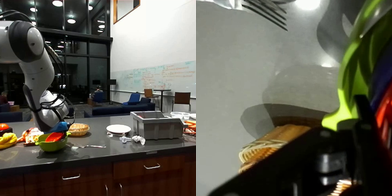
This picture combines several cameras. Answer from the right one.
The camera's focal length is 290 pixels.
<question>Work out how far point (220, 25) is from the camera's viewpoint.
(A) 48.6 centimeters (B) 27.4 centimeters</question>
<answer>B</answer>
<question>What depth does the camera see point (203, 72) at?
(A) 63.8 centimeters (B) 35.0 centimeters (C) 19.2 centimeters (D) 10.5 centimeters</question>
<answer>B</answer>
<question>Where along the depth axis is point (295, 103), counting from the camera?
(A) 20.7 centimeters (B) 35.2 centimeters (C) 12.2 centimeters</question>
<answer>B</answer>
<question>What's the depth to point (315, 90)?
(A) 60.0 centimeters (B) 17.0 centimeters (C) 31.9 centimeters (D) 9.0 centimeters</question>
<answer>C</answer>
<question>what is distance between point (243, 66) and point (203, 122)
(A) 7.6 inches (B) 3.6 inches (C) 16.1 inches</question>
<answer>A</answer>
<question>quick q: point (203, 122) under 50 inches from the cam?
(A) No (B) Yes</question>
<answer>B</answer>
